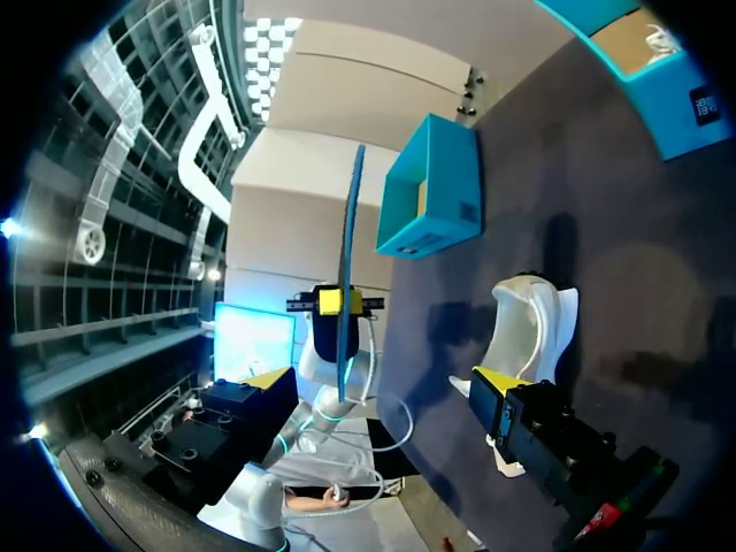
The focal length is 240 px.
camera-to-shoe at x=538, y=328 distance: 23 cm
the surface at x=426, y=102 range from camera: 184 cm
the surface at x=385, y=166-to-surface at x=186, y=299 depth gap: 283 cm
the surface at x=206, y=201 z-depth: 394 cm
the surface at x=397, y=145 distance to camera: 208 cm
sensor-to-surface at x=450, y=244 distance: 59 cm
the surface at x=574, y=343 depth value: 24 cm
spatial distance the surface at x=186, y=299 to the shoe at x=538, y=328: 705 cm
